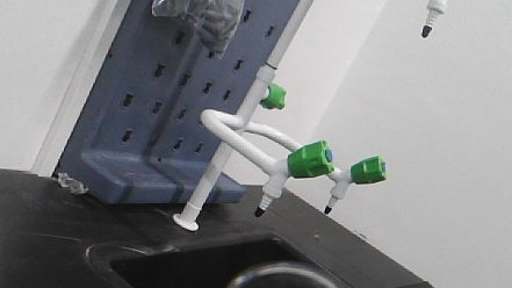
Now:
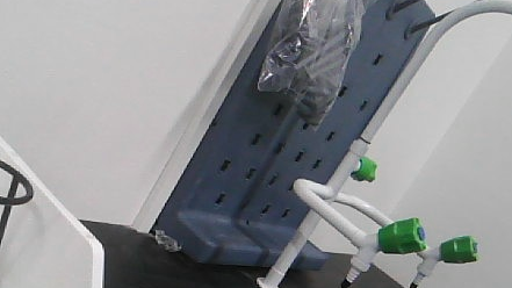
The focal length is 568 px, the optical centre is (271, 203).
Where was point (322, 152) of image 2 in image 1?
[231, 82]
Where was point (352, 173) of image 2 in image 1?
[261, 101]
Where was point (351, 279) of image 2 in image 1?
[264, 206]
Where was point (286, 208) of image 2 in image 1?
[199, 142]
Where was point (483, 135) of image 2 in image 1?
[390, 57]
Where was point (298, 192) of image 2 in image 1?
[206, 123]
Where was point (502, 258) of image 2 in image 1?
[412, 177]
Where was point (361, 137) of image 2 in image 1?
[267, 63]
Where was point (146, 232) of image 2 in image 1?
[49, 176]
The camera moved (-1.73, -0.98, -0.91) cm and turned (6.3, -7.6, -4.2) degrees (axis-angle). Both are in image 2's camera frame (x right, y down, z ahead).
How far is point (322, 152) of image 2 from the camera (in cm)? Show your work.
In image 1: (231, 82)
Lens distortion: small
With the camera's turn undone = (231, 82) rotated by (-6.3, 7.6, 4.2) degrees = (313, 146)
Disparity in x = 313 - 322 = -9 px, too small to triangulate
Depth by eye ≈ 105.5 cm
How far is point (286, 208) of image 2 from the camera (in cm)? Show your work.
In image 1: (199, 142)
Lens distortion: small
With the camera's turn undone = (199, 142) rotated by (-6.3, 7.6, 4.2) degrees = (277, 203)
Disparity in x = 277 - 286 = -9 px, too small to triangulate
Depth by eye ≈ 107.5 cm
